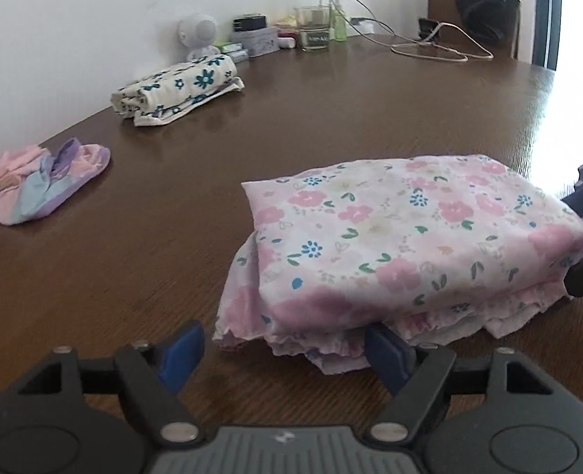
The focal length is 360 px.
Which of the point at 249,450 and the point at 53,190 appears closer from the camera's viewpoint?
the point at 249,450

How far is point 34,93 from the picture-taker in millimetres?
471

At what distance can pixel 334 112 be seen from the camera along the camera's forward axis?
0.41 m

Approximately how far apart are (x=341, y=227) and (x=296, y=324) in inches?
1.94

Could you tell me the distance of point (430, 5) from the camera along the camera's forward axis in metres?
1.18

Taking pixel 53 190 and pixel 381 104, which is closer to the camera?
pixel 53 190

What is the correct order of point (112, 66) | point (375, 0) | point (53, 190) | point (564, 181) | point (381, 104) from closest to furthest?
point (564, 181) → point (53, 190) → point (381, 104) → point (112, 66) → point (375, 0)

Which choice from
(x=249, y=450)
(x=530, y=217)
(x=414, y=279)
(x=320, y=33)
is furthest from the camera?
(x=320, y=33)

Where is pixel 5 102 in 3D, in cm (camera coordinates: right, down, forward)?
(-49.2, -23.6, 43.2)

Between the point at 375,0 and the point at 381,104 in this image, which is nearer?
the point at 381,104

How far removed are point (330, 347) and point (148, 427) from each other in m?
0.09

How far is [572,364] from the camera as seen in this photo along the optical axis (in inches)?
5.39

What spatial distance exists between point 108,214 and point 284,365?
0.708 feet

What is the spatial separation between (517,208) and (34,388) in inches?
8.37

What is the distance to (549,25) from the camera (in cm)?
107.6

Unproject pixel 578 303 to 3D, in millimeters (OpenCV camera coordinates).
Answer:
(180, 40, 165)

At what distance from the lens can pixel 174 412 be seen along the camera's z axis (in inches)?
2.56

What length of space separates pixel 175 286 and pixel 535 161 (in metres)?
0.35

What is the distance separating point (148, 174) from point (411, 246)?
279 millimetres

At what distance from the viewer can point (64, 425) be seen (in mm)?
52

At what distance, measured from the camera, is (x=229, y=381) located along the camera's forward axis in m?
0.16

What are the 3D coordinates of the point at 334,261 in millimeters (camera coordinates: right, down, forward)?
(17, 10, 142)

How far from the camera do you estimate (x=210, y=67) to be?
18.66 inches
